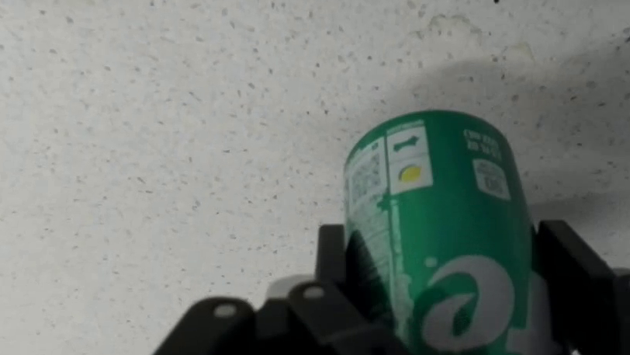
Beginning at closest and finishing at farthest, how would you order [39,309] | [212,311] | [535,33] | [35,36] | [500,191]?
[212,311] → [500,191] → [535,33] → [35,36] → [39,309]

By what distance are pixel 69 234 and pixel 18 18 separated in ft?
0.480

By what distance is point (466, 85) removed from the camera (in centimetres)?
24.6

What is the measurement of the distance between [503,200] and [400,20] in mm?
108

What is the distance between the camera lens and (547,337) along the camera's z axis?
0.446ft

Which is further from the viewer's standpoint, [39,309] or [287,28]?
[39,309]

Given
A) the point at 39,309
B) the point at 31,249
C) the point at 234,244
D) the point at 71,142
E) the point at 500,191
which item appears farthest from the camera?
the point at 39,309

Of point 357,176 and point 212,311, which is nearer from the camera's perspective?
point 212,311

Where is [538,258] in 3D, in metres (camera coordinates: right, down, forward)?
(0.060, 0.022, 0.150)

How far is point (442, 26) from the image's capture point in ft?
0.753

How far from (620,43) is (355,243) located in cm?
14.8

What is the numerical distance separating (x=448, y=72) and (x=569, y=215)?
0.356 feet

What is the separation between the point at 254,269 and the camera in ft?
1.162

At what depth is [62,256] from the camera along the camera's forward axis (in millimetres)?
372

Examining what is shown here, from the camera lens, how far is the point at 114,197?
0.326 meters

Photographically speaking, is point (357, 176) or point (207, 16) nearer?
point (357, 176)

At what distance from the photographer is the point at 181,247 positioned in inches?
13.75

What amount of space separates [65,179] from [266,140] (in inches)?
4.82

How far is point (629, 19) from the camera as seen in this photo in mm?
216

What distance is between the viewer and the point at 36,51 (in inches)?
10.49

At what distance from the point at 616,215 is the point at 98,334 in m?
0.367

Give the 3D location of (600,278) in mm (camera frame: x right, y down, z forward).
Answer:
(64, 23, 124)

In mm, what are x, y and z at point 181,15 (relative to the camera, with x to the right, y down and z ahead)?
(-56, -68, 243)
